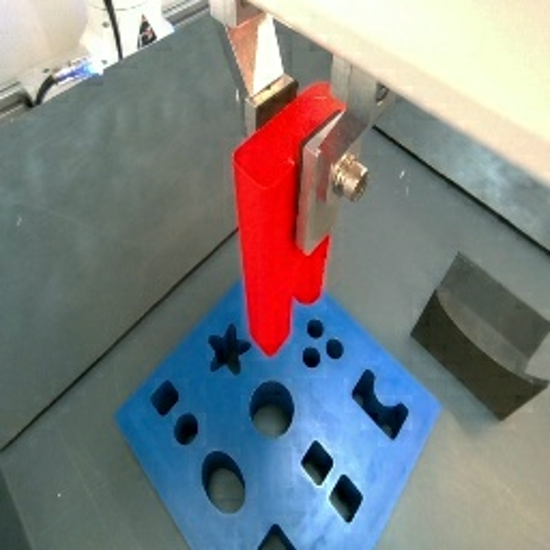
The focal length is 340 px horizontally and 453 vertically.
1. Give the range difference of the spot at [441, 252] relative to the blue block near [291, 430]. Measure in cm.
approx. 16.6 cm
2. Which one is closer up, the spot at [271, 237] or the spot at [508, 346]?
the spot at [271, 237]
3. What's the camera's distance to the spot at [179, 258]? Measure in cm.
approx. 44.3 cm
4. need distance the spot at [271, 237] to the blue block near [291, 430]
Measure in cm.
approx. 22.3 cm
5. Measure the spot at [508, 346] to the spot at [179, 258], straight line. Measure in cm.
approx. 38.8 cm
6. What's the length of the vector from the spot at [441, 252] to the spot at [325, 198]? Measure in cm.
approx. 43.1 cm
